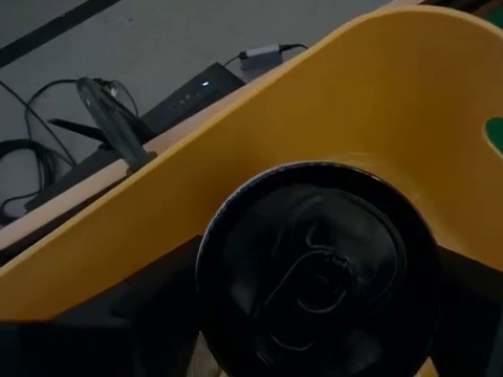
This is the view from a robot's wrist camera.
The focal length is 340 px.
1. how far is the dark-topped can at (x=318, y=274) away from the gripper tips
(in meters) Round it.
0.03 m.
